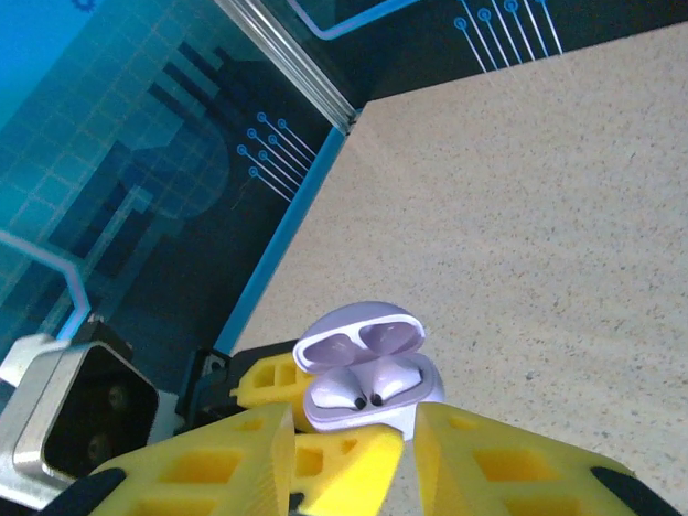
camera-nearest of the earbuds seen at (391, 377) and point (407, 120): earbuds seen at (391, 377)
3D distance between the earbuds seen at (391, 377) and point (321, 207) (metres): 0.618
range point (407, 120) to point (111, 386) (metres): 0.653
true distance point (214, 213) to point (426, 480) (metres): 0.716
